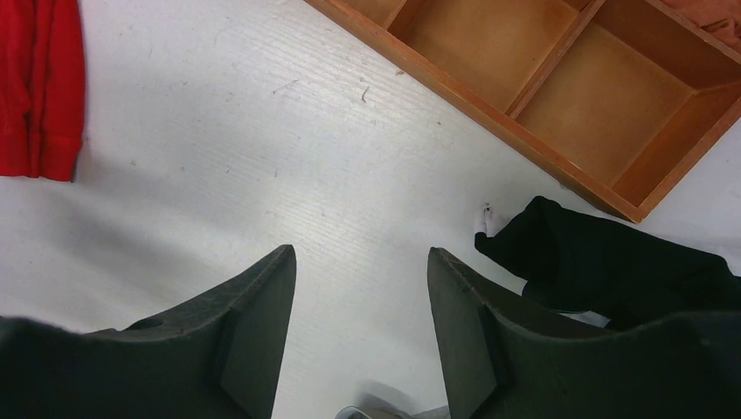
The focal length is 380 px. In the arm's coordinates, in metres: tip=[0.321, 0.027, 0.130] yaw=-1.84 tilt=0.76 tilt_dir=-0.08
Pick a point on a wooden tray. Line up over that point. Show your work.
Wooden tray: pixel (595, 80)
Spot straight below the gripper: (393, 212)
Error right in the image: about 0.127 m
Error up in the image: about 0.086 m
Image right, in the arm's axes = (cos(yaw), sin(yaw)) = (cos(-1.84), sin(-1.84)) = (-0.266, -0.964)
Image up, in the arm's axes = (-sin(yaw), cos(yaw)) = (0.964, -0.266)
Move = error right * image right + error up * image up = 0.127 * (-0.266, -0.964) + 0.086 * (0.964, -0.266) = (0.049, -0.145) m
Target = tip + move = (0.321, 0.027) + (0.049, -0.145) = (0.370, -0.118) m
Distance to move = sqrt(0.049^2 + (-0.145)^2) = 0.153 m
Lined up before moving (within 0.02 m)? 0.153 >= 0.02, so no
